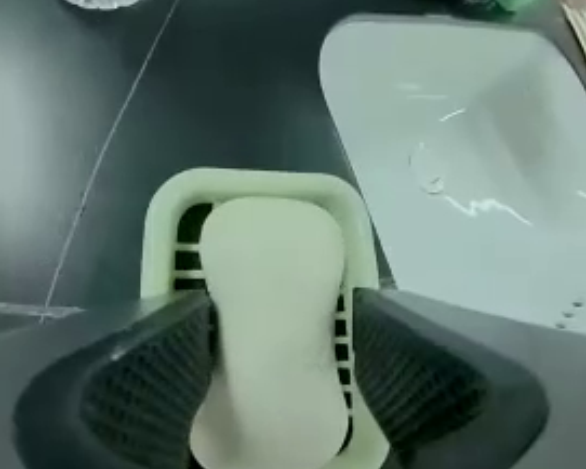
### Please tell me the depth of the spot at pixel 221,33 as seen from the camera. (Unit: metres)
0.147 metres

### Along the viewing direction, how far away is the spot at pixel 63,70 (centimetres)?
11.7 centimetres

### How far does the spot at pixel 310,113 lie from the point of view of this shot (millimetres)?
162 millimetres

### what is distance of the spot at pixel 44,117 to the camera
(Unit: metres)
0.114 metres

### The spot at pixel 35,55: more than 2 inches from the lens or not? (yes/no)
yes

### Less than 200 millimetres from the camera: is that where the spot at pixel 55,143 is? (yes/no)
yes

